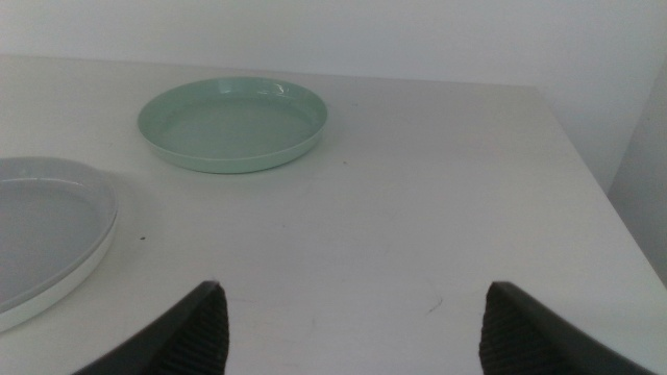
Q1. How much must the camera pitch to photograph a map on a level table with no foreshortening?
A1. 55 deg.

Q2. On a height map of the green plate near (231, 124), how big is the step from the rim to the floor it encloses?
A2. 1.8 centimeters.

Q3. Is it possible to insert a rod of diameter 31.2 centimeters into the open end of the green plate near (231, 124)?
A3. No.

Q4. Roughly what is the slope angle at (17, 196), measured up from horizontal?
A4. 1 deg.

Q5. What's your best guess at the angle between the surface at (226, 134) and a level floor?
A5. 0 deg.

